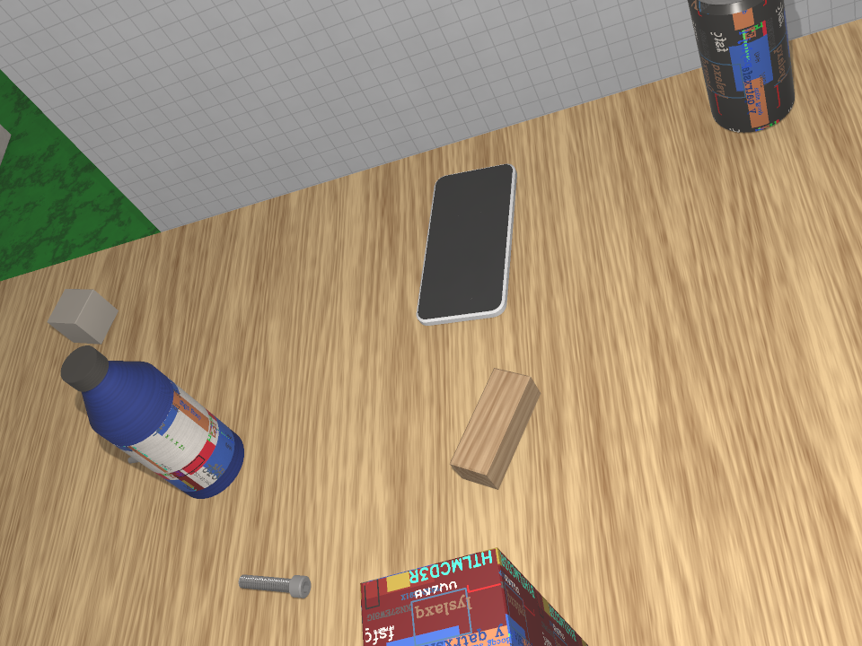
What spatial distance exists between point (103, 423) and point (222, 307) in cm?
22.8

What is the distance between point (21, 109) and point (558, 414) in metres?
2.544

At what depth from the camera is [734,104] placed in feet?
2.342

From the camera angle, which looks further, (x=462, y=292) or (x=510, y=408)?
(x=462, y=292)

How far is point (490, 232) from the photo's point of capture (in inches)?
30.65

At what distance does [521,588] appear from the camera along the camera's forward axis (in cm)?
45.8

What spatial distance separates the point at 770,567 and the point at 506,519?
17.3 centimetres

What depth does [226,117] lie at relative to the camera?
48.99 inches

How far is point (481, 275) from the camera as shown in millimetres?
757

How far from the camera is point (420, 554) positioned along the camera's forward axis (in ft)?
2.135

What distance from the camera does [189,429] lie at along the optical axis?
0.700m

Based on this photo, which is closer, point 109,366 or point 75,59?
point 109,366

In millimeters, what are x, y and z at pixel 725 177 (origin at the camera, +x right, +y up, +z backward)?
(230, 114, -726)

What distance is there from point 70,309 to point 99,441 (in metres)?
0.141

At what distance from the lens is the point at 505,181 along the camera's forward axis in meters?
0.804

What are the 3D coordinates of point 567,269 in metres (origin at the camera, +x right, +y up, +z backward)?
(0.108, 0.042, -0.737)

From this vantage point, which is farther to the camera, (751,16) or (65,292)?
(65,292)
